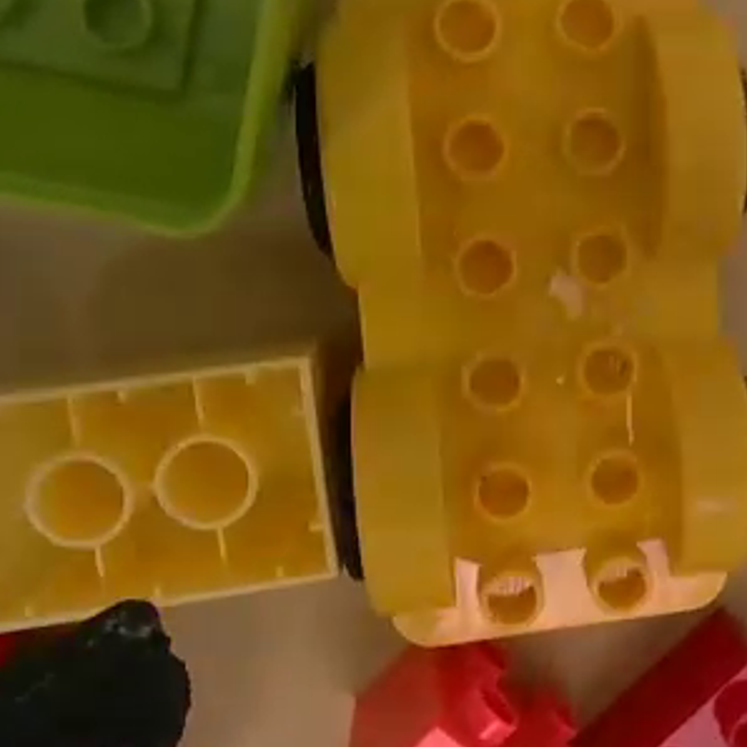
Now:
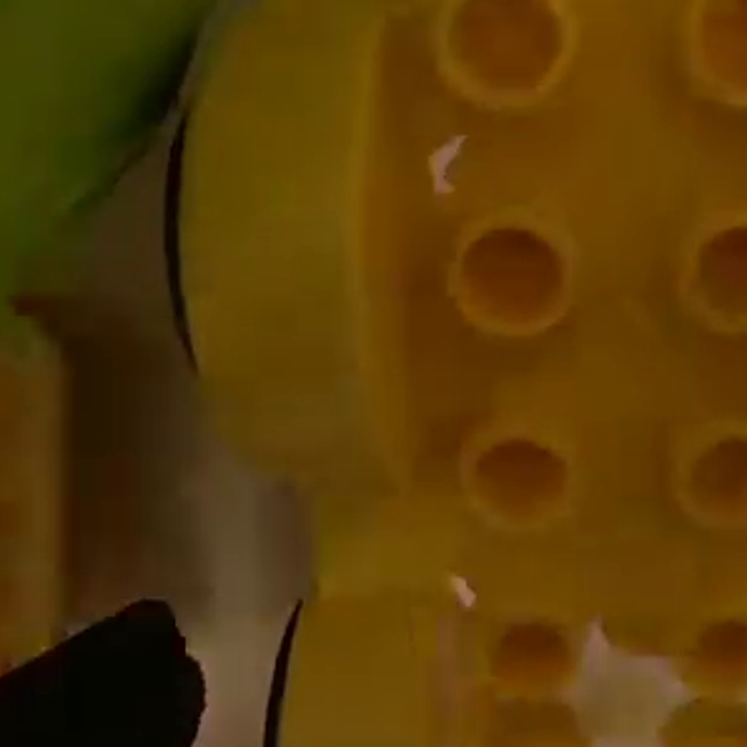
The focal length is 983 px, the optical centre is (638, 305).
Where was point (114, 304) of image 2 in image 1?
[235, 294]
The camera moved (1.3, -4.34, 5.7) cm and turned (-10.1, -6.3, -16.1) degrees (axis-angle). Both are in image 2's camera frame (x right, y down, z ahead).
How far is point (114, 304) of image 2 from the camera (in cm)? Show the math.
In image 1: (235, 294)
Lens distortion: small
With the camera's turn undone = (235, 294) rotated by (10.1, 6.3, 16.1) degrees = (389, 28)
Parallax in y = 28 − 304 = -276 px
Pixels from centre = 28 − 305 = -277 px
Depth = (focal length × move down − pixels from centre × move ahead) ÷ parallax = (983 × (-4.34) − (-277) × 5.7) ÷ (-276) = (-4266.22 − (-1578.9)) ÷ (-276) = -2687.32 ÷ (-276) = 9.7 cm
